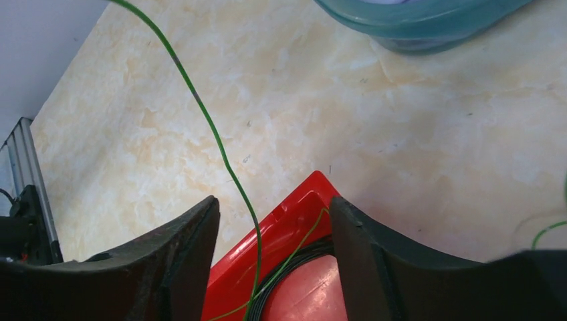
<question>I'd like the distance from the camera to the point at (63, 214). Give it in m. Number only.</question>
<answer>0.450</answer>
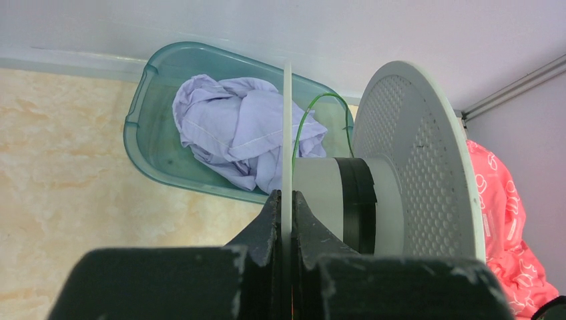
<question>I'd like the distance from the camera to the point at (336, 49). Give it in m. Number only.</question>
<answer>0.549</answer>
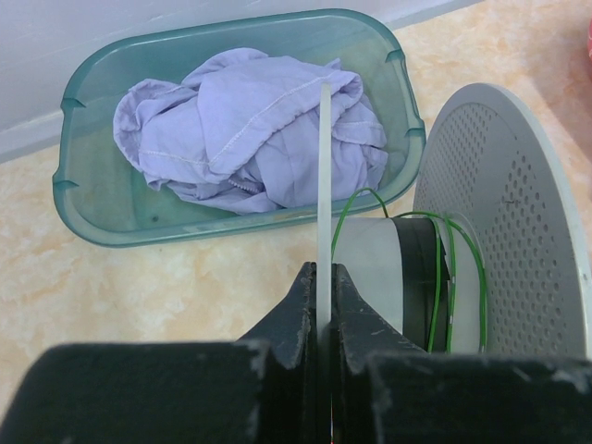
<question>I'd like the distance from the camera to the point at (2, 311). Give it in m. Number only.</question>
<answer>0.451</answer>
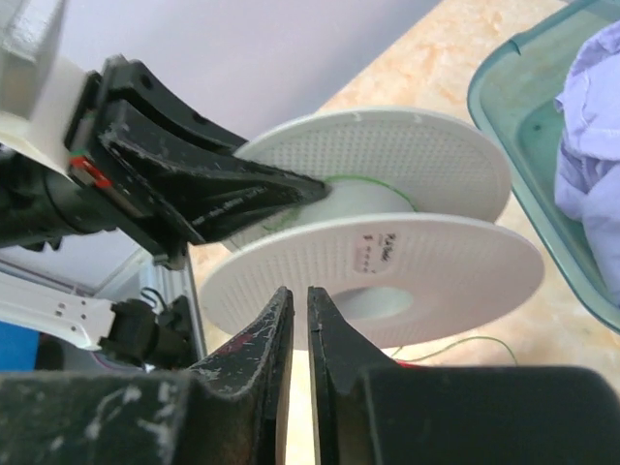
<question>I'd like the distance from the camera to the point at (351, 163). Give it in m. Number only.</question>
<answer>0.234</answer>
